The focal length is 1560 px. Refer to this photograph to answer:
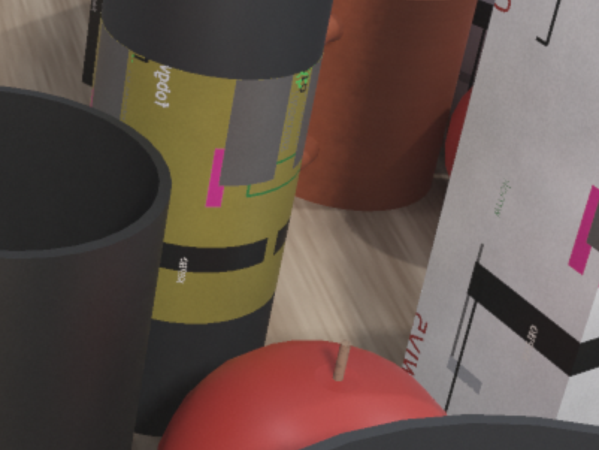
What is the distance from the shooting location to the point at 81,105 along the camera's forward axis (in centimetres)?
39.7

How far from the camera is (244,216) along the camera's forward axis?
418 mm

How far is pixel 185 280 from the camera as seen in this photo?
1.390ft

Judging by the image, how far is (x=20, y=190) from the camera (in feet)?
1.347

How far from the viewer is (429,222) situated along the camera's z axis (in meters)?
0.589
